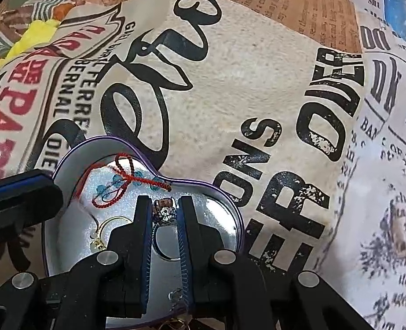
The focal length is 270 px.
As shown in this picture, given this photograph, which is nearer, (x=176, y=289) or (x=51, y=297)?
(x=51, y=297)

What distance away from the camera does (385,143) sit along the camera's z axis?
0.569 feet

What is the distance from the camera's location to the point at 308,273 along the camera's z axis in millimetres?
77

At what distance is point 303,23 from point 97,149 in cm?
22.0

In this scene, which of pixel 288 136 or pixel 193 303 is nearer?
pixel 193 303

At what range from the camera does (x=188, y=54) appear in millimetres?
199

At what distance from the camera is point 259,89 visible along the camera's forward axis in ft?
0.588

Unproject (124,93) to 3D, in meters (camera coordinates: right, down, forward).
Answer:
(-0.050, -0.046, 0.165)

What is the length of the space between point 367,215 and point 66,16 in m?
0.400

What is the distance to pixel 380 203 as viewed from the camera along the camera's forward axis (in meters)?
0.145

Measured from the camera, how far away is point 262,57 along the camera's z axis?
0.191m

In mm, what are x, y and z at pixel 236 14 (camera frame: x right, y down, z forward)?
(33, -127, 208)

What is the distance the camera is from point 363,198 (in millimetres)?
151

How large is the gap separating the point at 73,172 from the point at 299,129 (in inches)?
5.11

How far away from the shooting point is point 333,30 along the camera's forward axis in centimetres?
22.8

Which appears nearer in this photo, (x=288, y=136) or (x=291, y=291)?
(x=291, y=291)

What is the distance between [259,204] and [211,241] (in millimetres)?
61
